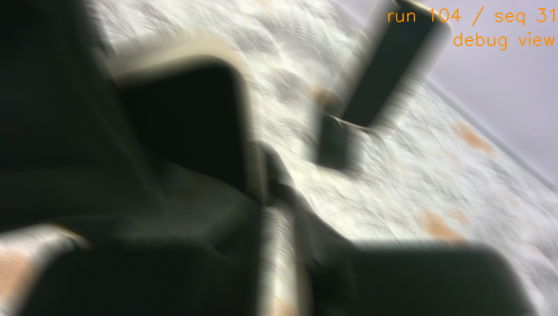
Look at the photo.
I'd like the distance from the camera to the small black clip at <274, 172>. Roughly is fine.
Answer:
That's 13 centimeters.
